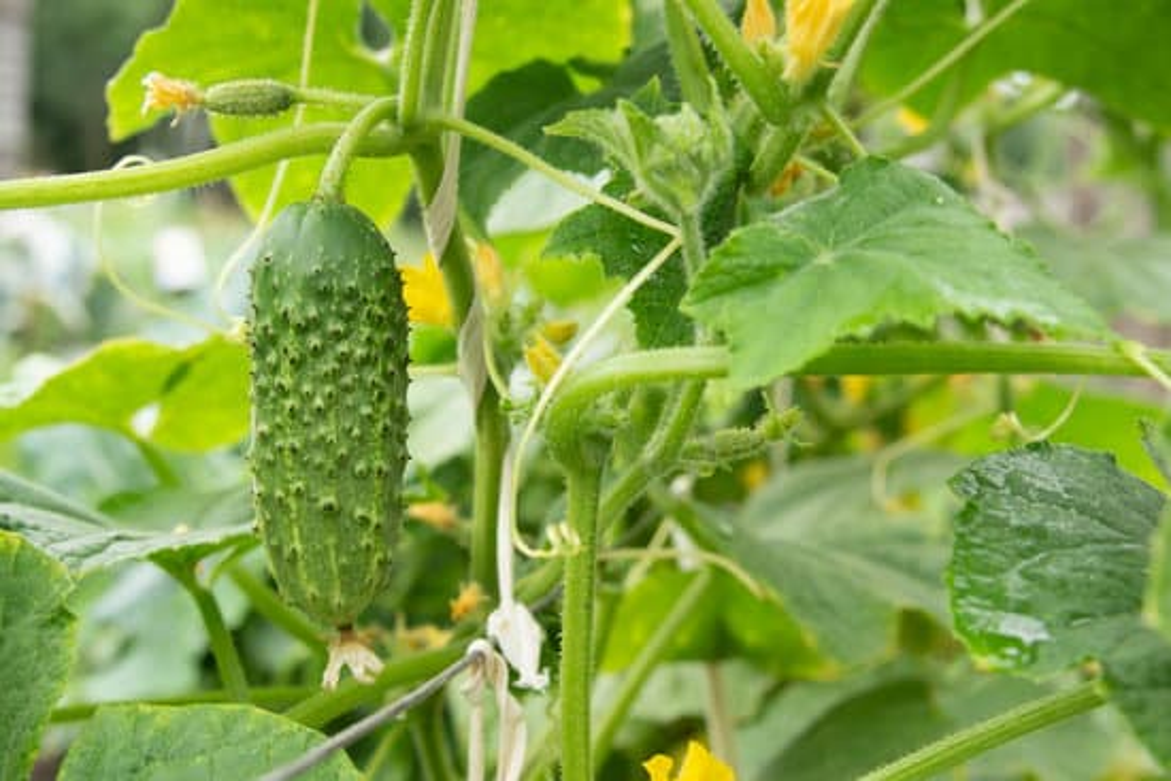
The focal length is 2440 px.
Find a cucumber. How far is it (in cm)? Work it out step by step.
Location: (326, 409)
Opposite edges: (322, 201), (331, 626)
Span in pixels = √((331 - 322)² + (626 - 201)²) = 425 px
True span ≈ 11.3 cm
Depth = focal length × true span / span in pixels = 2440 × 11.3 / 425 = 64.9 cm
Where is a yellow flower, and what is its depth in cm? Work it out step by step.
Location: (426, 294)
Opposite edges: (418, 267), (435, 324)
Span in pixels = √((435 - 418)² + (324 - 267)²) = 59 px
True span ≈ 1.9 cm
Depth = focal length × true span / span in pixels = 2440 × 1.9 / 59 = 78.6 cm
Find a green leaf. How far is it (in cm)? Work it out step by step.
Location: (871, 273)
Opposite edges: (688, 294), (1037, 260)
Span in pixels = √((1037 - 688)² + (294 - 260)²) = 351 px
True span ≈ 8.2 cm
Depth = focal length × true span / span in pixels = 2440 × 8.2 / 351 = 57.0 cm
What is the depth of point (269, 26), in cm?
86.0
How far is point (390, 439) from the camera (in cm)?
65.5
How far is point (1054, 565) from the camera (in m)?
0.594
